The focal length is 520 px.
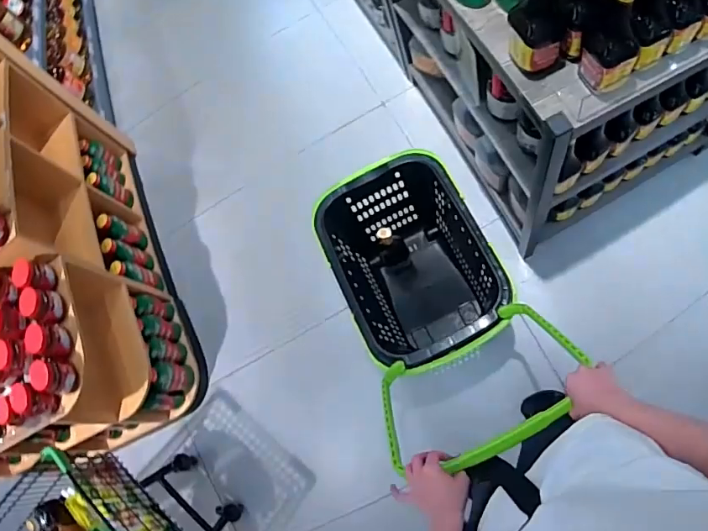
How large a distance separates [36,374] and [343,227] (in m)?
0.922

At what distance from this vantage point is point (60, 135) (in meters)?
1.621

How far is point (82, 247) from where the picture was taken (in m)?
1.487

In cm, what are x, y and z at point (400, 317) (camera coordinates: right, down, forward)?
(14.6, 16.2, 160.7)

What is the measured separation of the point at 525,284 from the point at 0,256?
62.47 inches

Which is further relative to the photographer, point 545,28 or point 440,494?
point 545,28

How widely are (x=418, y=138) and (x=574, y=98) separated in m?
1.047

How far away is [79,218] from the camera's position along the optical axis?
1504mm

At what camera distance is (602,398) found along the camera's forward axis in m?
0.645

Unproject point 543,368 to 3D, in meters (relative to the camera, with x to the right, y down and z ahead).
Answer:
(0.587, 0.330, 1.518)

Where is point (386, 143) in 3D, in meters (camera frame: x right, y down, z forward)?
(0.118, -0.448, 1.860)

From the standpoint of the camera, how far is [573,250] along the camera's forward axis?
153.0 centimetres

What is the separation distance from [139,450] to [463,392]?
1201 mm

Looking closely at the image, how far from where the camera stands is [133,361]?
1.457m

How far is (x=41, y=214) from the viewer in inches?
60.20

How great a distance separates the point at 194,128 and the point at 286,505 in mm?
1653

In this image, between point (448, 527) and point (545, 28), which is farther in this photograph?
point (545, 28)

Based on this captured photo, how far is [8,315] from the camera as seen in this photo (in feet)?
3.658

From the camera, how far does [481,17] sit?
89.3 centimetres

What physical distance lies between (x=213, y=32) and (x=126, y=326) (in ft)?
5.359
